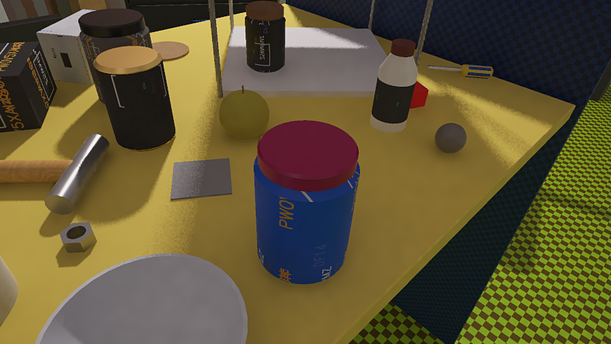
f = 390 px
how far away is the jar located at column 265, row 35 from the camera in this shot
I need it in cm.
62.0 centimeters
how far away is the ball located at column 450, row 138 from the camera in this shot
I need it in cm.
49.2 centimeters
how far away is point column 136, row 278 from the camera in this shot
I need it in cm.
30.6 centimeters
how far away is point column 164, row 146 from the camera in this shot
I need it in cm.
50.0 centimeters
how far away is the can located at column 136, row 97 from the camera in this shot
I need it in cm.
44.1 centimeters
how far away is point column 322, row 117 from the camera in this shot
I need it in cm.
57.6 centimeters
